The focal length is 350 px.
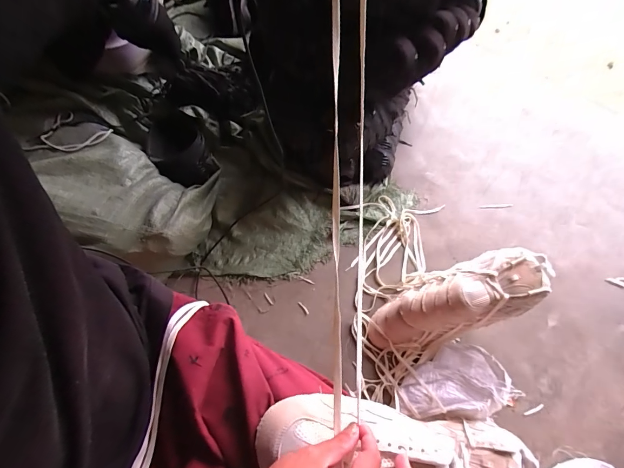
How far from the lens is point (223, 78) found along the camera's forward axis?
3.207 ft

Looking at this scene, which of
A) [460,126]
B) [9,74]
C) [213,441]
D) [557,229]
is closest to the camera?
[9,74]

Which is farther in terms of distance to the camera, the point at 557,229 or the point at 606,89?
the point at 606,89

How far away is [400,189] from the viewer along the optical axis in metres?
1.05

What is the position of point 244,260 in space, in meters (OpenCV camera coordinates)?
(-0.182, 0.072, 0.934)

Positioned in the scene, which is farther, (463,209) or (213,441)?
(463,209)

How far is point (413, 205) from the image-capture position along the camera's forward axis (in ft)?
3.41

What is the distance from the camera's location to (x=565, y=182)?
110.1 cm

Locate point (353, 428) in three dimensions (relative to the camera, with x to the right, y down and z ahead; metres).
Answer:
(0.042, 0.197, 0.348)

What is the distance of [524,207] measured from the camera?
1.07 meters

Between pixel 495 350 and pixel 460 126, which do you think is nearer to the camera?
pixel 495 350

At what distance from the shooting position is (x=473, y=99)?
3.967ft

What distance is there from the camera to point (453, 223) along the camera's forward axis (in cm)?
103.5

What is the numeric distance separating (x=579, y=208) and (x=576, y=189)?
0.06 meters

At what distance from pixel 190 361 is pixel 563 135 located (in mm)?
1354

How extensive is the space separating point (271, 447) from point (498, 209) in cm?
97.7

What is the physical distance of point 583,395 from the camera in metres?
0.87

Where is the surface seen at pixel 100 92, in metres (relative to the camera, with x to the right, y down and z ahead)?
(-0.560, -0.374, 0.913)

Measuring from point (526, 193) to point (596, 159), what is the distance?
0.978 ft

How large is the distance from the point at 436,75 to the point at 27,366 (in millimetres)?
1324

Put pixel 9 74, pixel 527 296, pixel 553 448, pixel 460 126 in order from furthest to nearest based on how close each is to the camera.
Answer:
pixel 460 126
pixel 553 448
pixel 527 296
pixel 9 74

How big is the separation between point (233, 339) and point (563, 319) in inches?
37.38

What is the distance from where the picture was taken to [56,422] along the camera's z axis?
0.28 metres
